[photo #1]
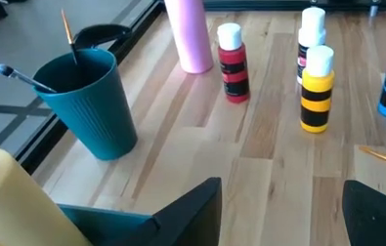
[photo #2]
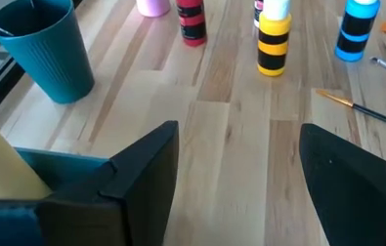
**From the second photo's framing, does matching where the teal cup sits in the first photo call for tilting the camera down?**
no

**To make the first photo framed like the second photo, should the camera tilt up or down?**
down

